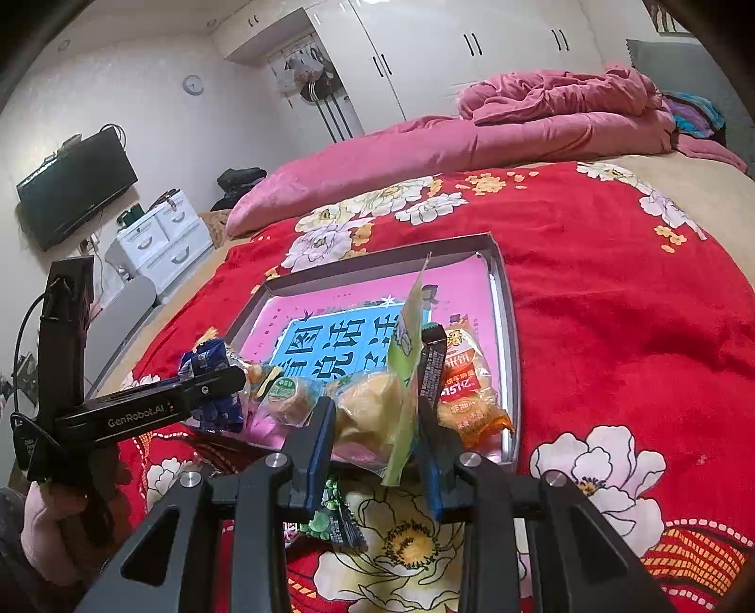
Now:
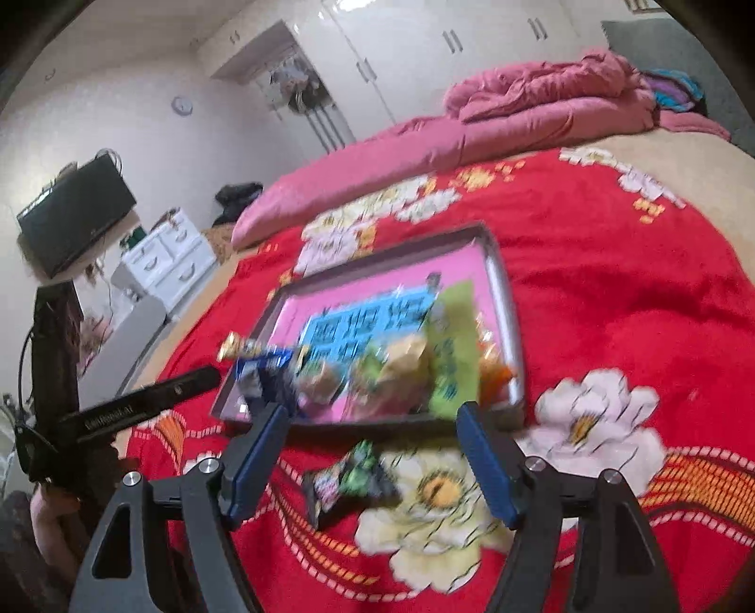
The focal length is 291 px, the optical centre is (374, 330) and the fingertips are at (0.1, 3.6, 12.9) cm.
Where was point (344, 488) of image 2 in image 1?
[305, 528]
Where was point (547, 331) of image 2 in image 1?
[550, 368]
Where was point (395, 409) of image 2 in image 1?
[369, 443]
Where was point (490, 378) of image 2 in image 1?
[482, 421]
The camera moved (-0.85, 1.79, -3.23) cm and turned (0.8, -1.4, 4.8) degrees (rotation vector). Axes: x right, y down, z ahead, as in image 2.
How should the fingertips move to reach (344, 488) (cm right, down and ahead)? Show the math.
In image 1: (305, 528)
Lens distortion: too large to triangulate
Depth ~ 16.8 cm
Right of the camera ~ -1.9 cm
Down from the camera ~ 10.3 cm
Offset = (right, down, depth) - fingertips = (-1.9, 10.3, 16.8) - (0.1, 3.6, 12.9) = (-2.0, 6.7, 3.9) cm
Would closing now pinch that exact spot? no
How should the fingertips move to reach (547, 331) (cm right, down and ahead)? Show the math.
In image 1: (550, 368)
Lens distortion: too large to triangulate
Depth ~ 20.0 cm
Right of the camera ~ 13.6 cm
Down from the camera ~ 0.1 cm
Offset = (right, down, depth) - fingertips = (13.6, 0.1, 20.0) - (0.1, 3.6, 12.9) = (13.5, -3.5, 7.1) cm
Would closing now pinch that exact spot? no
